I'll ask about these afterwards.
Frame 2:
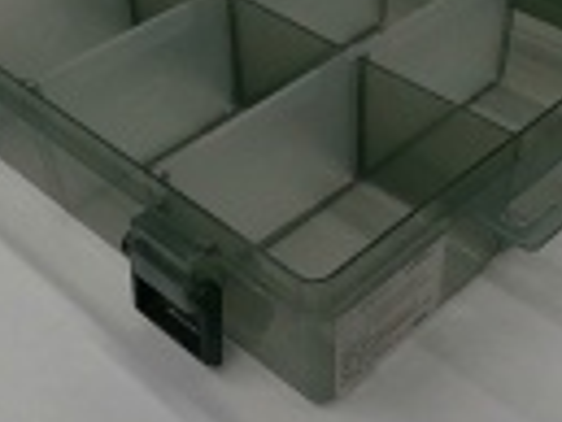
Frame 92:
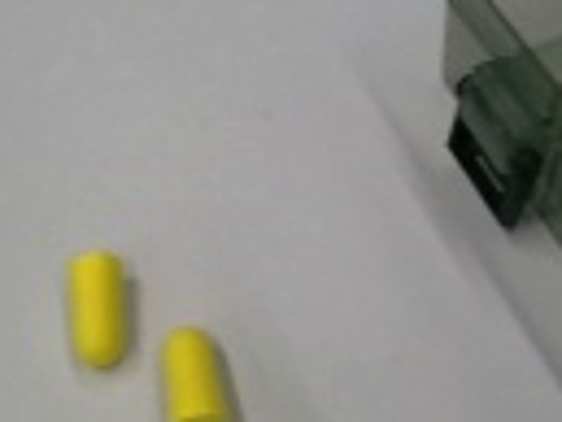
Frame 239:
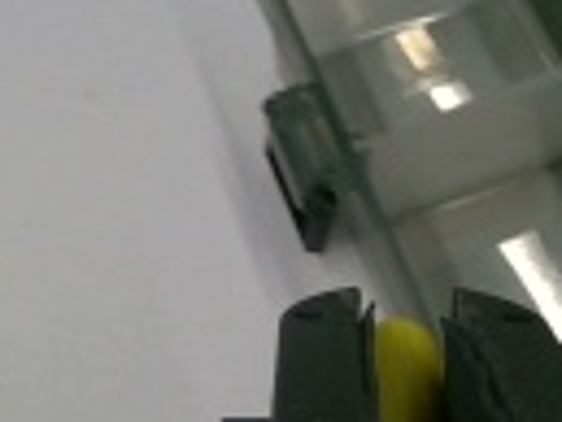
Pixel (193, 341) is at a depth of 20.5 centimeters.
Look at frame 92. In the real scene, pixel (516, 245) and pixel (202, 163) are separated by 8.0 centimeters, point to point.
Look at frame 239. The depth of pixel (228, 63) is 23.4 centimeters.
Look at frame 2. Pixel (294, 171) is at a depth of 23.6 centimeters.
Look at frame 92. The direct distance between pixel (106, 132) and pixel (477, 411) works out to 11.9 centimeters.
